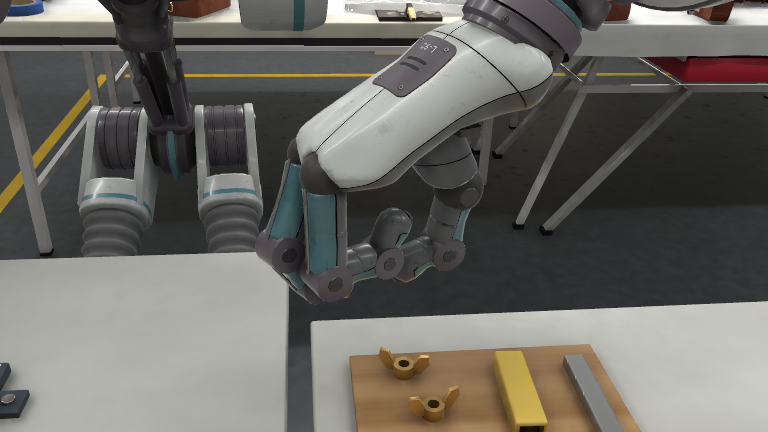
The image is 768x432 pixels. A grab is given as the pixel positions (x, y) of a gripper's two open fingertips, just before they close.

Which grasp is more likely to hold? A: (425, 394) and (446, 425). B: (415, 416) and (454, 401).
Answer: A

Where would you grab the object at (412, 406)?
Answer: [[431, 392], [435, 429]]

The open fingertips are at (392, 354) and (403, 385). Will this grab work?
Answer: Yes

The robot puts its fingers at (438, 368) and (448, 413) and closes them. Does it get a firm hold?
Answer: No

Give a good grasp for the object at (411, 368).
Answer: [[401, 354], [405, 385]]

